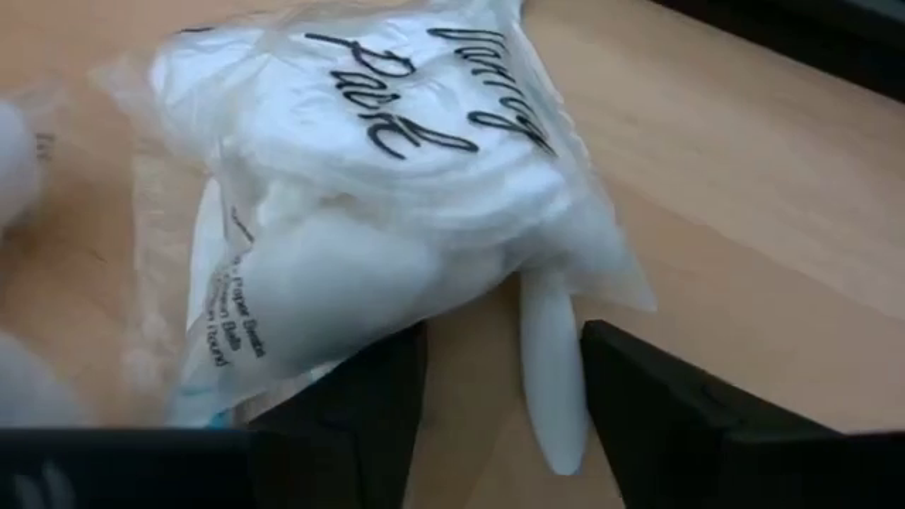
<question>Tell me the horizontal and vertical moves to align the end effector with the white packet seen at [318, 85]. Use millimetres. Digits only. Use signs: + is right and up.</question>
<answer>-41, 56</answer>
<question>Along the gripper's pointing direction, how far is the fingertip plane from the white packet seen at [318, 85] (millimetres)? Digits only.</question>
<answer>15</answer>
